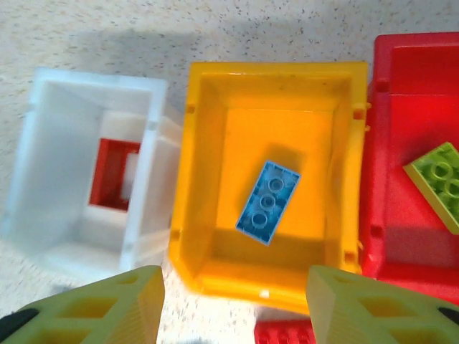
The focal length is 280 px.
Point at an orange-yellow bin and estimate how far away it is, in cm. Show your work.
Pixel: (197, 215)
Endpoints: (263, 304), (271, 63)
Apparent size = √((271 − 263)² + (304 − 63)²) = 241 px
Real size ≈ 18.0 cm
Distance = focal length × real size / apparent size = 280 × 18.0 / 241 = 20.9 cm
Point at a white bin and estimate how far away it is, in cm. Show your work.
Pixel: (43, 179)
Endpoints: (78, 279), (105, 74)
Apparent size = √((105 − 78)² + (279 − 74)²) = 207 px
Real size ≈ 17.9 cm
Distance = focal length × real size / apparent size = 280 × 17.9 / 207 = 24.2 cm
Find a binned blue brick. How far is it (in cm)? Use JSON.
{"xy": [269, 202], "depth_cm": 23.5}
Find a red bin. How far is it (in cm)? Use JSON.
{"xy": [401, 236], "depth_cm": 23.1}
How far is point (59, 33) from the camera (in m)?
0.325
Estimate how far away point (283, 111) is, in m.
0.257
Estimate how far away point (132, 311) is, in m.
0.066
